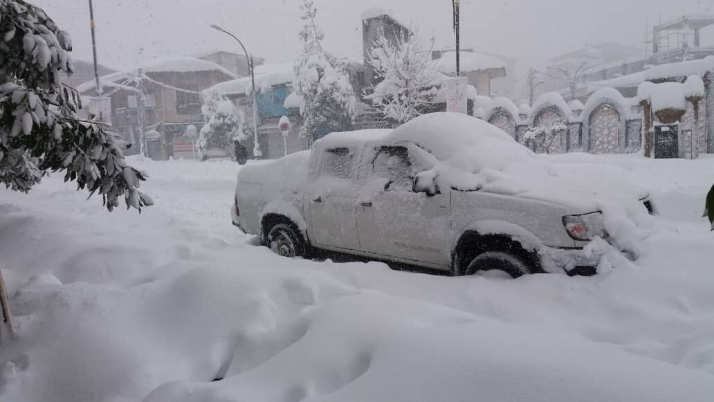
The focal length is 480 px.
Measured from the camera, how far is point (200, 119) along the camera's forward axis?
45219mm

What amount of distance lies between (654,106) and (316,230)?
1643 centimetres

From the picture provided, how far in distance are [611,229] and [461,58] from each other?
3594 cm

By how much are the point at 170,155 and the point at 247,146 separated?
40.0 feet

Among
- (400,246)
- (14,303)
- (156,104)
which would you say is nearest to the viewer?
(14,303)

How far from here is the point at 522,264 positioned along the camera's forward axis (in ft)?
13.8

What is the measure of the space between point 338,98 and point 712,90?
18.3 metres

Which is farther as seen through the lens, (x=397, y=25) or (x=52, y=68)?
(x=397, y=25)

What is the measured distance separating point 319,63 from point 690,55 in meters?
35.3

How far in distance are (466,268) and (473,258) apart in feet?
0.40

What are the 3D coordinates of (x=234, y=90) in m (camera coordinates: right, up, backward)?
(-9.77, 8.80, -38.19)

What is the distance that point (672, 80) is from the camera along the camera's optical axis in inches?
750

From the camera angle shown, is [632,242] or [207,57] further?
[207,57]

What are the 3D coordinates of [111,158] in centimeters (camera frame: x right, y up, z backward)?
(-177, 30, -344)

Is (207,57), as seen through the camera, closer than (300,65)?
No

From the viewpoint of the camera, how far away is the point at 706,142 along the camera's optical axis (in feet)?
62.3

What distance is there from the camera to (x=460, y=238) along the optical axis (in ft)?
14.7

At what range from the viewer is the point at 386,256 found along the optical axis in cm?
516

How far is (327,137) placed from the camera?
6.00 meters

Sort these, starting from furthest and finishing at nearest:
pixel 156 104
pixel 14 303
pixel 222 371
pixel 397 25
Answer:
pixel 156 104, pixel 397 25, pixel 14 303, pixel 222 371

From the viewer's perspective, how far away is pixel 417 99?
22875 millimetres

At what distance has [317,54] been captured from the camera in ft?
98.2

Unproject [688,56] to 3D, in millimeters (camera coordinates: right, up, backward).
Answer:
(29457, 12866, -42469)
